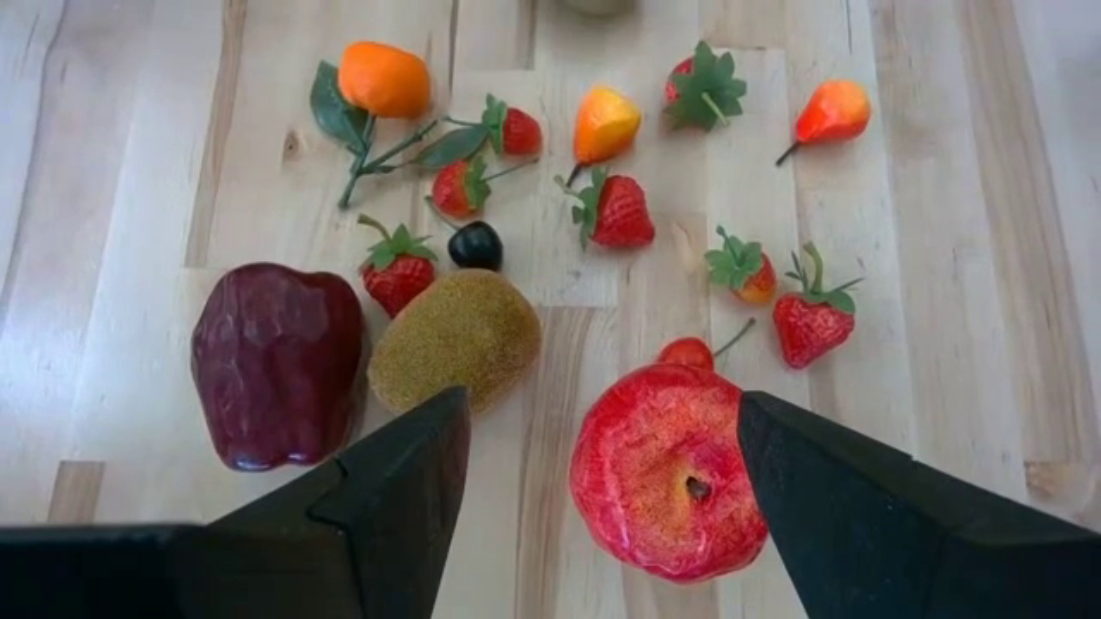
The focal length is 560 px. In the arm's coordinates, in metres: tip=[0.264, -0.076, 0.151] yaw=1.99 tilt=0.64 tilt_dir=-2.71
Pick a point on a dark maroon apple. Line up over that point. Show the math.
Dark maroon apple: at (277, 337)
Spot straight below the gripper: (587, 443)
Error right in the image ~ -0.115 m
Error up in the image ~ 0.038 m
Image right, in the arm's axes = (cos(yaw), sin(yaw)) = (cos(1.99), sin(1.99)) = (-0.407, 0.913)
Image up, in the arm's axes = (-sin(yaw), cos(yaw)) = (-0.913, -0.407)
Move = error right * image right + error up * image up = -0.115 * (-0.407, 0.913) + 0.038 * (-0.913, -0.407) = (0.012, -0.120) m
New position = tip + move = (0.264, -0.076) + (0.012, -0.120) = (0.276, -0.196) m
Distance to move = sqrt(0.012**2 + (-0.120)**2) = 0.121 m
Lined up before moving (within 0.02 m)? 0.121 >= 0.02, so no
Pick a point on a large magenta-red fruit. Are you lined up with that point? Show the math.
Large magenta-red fruit: at (659, 478)
Spot straight below the gripper: (587, 443)
Error right in the image ~ 0.024 m
Error up in the image ~ -0.012 m
Image right, in the arm's axes = (cos(yaw), sin(yaw)) = (cos(1.99), sin(1.99)) = (-0.407, 0.913)
Image up, in the arm's axes = (-sin(yaw), cos(yaw)) = (-0.913, -0.407)
Move = error right * image right + error up * image up = 0.024 * (-0.407, 0.913) + (-0.012) * (-0.913, -0.407) = (0.001, 0.027) m
New position = tip + move = (0.264, -0.076) + (0.001, 0.027) = (0.265, -0.049) m
Distance to move = sqrt(0.001**2 + 0.027**2) = 0.027 m
Lined up (within 0.02 m)? 0.027 >= 0.02, so no
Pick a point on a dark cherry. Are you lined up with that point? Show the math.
Dark cherry: at (475, 248)
Spot straight below the gripper: (587, 443)
Error right in the image ~ -0.048 m
Error up in the image ~ 0.089 m
Image right, in the arm's axes = (cos(yaw), sin(yaw)) = (cos(1.99), sin(1.99)) = (-0.407, 0.913)
Image up, in the arm's axes = (-sin(yaw), cos(yaw)) = (-0.913, -0.407)
Move = error right * image right + error up * image up = -0.048 * (-0.407, 0.913) + 0.089 * (-0.913, -0.407) = (-0.062, -0.080) m
New position = tip + move = (0.264, -0.076) + (-0.062, -0.080) = (0.202, -0.156) m
Distance to move = sqrt((-0.062)**2 + (-0.080)**2) = 0.101 m
Lined up (within 0.02 m)? 0.101 >= 0.02, so no
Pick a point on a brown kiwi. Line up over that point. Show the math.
Brown kiwi: at (460, 337)
Spot straight below the gripper: (587, 443)
Error right in the image ~ -0.047 m
Error up in the image ~ 0.040 m
Image right, in the arm's axes = (cos(yaw), sin(yaw)) = (cos(1.99), sin(1.99)) = (-0.407, 0.913)
Image up, in the arm's axes = (-sin(yaw), cos(yaw)) = (-0.913, -0.407)
Move = error right * image right + error up * image up = -0.047 * (-0.407, 0.913) + 0.040 * (-0.913, -0.407) = (-0.017, -0.059) m
New position = tip + move = (0.264, -0.076) + (-0.017, -0.059) = (0.247, -0.135) m
Distance to move = sqrt((-0.017)**2 + (-0.059)**2) = 0.061 m
Lined up before moving (within 0.02 m)? 0.061 >= 0.02, so no
